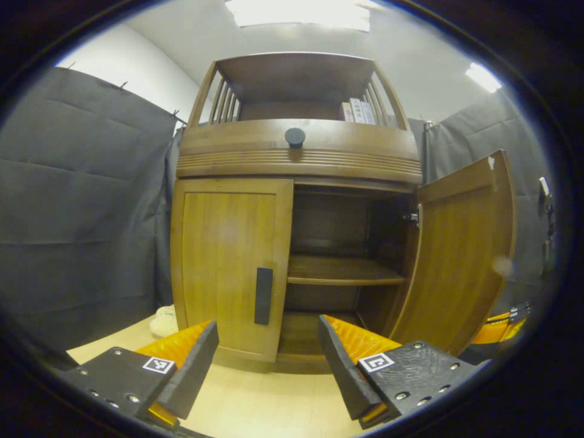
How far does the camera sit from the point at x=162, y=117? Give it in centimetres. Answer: 113.2
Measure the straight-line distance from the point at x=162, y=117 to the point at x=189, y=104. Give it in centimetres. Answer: 77.3
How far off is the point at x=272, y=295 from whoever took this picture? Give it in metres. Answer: 0.398
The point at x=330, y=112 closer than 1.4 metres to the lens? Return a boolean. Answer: true
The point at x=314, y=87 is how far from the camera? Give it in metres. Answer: 0.677
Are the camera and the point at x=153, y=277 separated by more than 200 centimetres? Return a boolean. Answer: false
